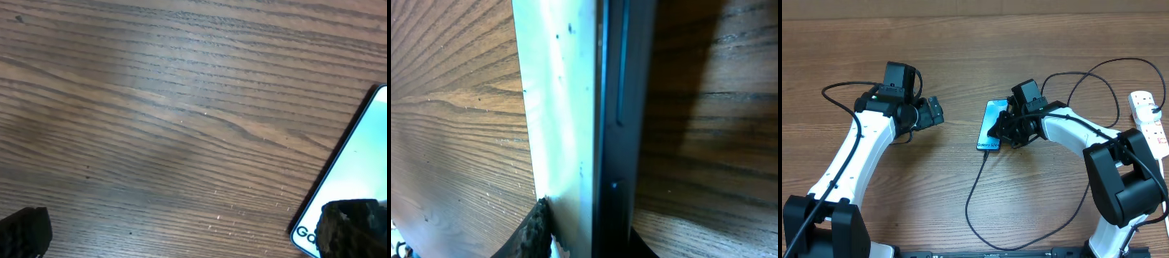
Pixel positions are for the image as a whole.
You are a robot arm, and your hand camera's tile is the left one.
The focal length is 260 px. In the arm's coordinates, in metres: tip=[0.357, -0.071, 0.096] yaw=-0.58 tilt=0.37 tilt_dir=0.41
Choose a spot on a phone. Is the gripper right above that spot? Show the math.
Phone: at (382, 170)
Spot straight below the gripper: (141, 153)
Error right in the image ≈ 0.213 m
Error up in the image ≈ -0.021 m
Image right, in the arm's axes = (cos(yaw), sin(yaw)) = (cos(-0.58), sin(-0.58)) = (0.836, -0.548)
Image up, in the arm's axes = (-sin(yaw), cos(yaw)) = (0.548, 0.836)
Move = error right × image right + error up × image up = 0.213 × (0.836, -0.548) + (-0.021) × (0.548, 0.836) = (0.167, -0.134) m
Target = tip + move = (0.357, -0.071) + (0.167, -0.134) = (0.524, -0.205) m
Distance to move = √(0.167² + (-0.134)²) = 0.214 m
Lined up (within 0.02 m)? 0.214 ≥ 0.02, so no
